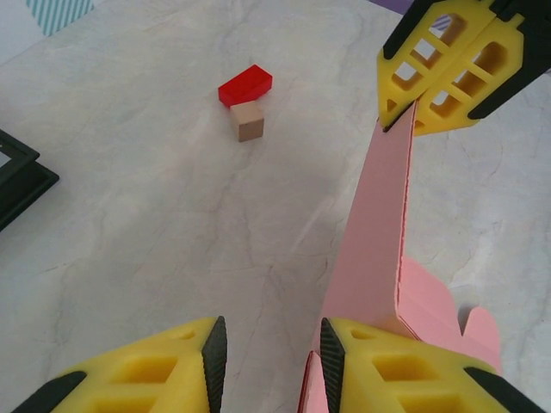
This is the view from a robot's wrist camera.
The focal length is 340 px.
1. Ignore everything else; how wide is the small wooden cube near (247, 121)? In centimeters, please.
3.4
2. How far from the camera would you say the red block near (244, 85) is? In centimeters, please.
40.4
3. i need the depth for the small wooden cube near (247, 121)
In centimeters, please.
37.0
